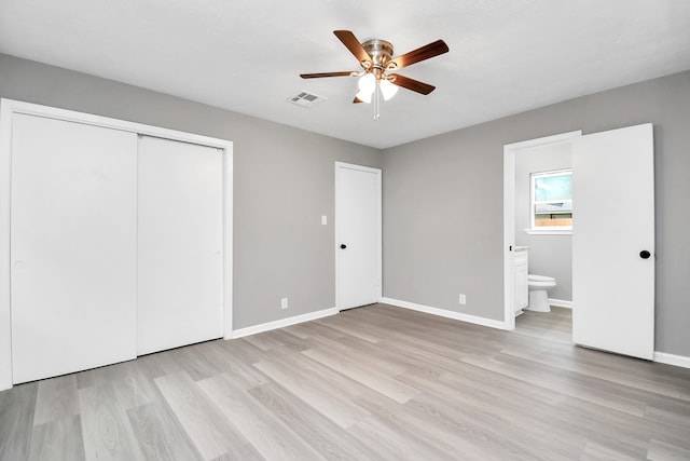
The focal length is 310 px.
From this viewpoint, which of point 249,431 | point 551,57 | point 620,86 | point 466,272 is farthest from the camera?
point 466,272

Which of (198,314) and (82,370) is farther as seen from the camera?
(198,314)

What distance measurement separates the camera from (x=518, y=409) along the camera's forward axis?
2053 millimetres

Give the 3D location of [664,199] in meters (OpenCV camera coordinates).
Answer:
(2.79, -0.27, 2.73)

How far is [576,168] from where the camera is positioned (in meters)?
3.14

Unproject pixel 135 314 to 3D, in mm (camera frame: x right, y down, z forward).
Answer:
(-1907, 765, 2846)

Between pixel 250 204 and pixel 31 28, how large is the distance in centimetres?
208

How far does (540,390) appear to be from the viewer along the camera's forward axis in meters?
2.30

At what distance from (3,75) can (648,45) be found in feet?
15.4

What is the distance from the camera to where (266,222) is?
12.2ft

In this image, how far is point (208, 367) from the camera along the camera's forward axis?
2.70 m

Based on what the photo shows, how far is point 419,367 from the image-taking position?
8.82 ft

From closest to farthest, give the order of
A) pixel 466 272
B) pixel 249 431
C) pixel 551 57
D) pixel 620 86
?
pixel 249 431, pixel 551 57, pixel 620 86, pixel 466 272

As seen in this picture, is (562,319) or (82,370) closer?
(82,370)

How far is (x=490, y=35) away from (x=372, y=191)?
302 cm

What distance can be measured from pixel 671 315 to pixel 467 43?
9.40 ft

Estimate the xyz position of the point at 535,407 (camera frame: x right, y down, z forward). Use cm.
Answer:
(126, 117, 208)

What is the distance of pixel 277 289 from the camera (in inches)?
149

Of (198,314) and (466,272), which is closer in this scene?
(198,314)

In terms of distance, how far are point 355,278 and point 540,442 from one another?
10.4 ft

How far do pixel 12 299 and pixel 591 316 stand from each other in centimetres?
494

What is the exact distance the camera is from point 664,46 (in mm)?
2266

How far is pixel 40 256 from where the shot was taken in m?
2.44
